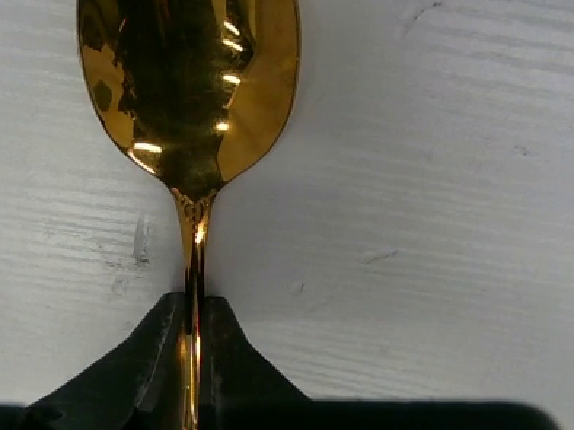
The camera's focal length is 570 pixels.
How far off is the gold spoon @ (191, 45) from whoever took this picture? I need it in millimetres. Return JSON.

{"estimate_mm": 107}

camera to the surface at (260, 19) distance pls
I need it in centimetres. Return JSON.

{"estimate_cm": 10.6}

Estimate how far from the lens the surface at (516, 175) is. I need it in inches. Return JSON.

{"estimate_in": 5.3}

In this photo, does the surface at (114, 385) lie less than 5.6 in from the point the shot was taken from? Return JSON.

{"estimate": true}

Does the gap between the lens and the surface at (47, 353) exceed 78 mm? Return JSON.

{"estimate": true}

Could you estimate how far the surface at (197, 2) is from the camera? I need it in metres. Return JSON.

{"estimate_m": 0.103}

